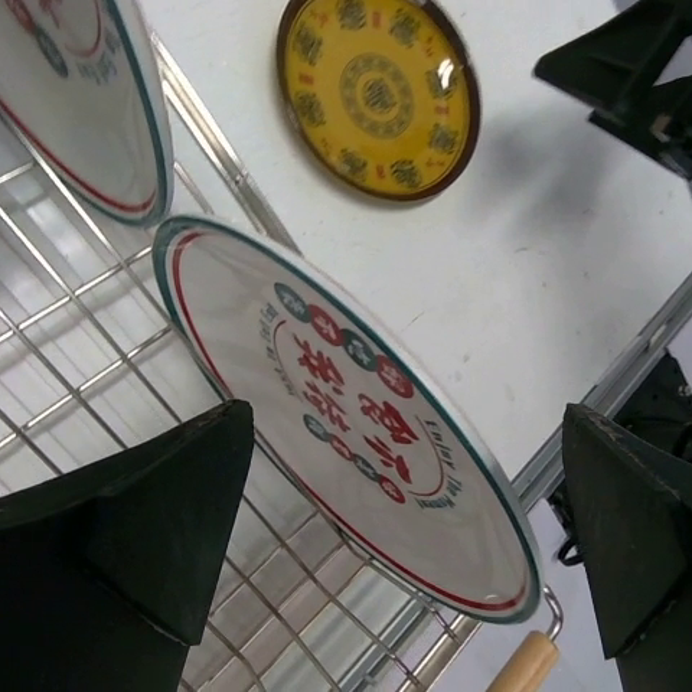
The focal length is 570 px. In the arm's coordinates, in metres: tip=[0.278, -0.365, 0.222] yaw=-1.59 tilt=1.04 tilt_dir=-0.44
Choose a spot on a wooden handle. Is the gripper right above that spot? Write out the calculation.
Wooden handle: at (521, 668)
Where the gripper would land: (404, 415)
Gap right in the picture ≈ 0.077 m
Gap up in the picture ≈ -0.108 m
Picture right, in the arm's axes = (cos(yaw), sin(yaw)) = (cos(-1.59), sin(-1.59)) = (-0.019, -1.000)
Picture up, in the arm's axes = (-sin(yaw), cos(yaw)) = (1.000, -0.019)
Move = gap right × picture right + gap up × picture up = 0.077 × (-0.019, -1.000) + (-0.108) × (1.000, -0.019) = (-0.109, -0.075) m
New position = tip + move = (0.278, -0.365) + (-0.109, -0.075) = (0.169, -0.440) m
Distance to move = √((-0.109)² + (-0.075)²) = 0.132 m
Lined up (within 0.02 m)? 0.132 ≥ 0.02, so no
